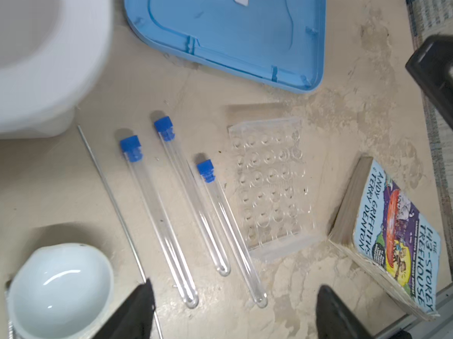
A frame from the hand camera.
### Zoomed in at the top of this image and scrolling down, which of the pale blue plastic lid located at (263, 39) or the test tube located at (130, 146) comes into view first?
the pale blue plastic lid

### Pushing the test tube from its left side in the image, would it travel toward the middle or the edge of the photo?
the middle

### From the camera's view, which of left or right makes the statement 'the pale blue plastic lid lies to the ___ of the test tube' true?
right

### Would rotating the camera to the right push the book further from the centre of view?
no

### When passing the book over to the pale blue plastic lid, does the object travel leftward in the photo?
yes

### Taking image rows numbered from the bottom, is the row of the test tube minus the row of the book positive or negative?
positive

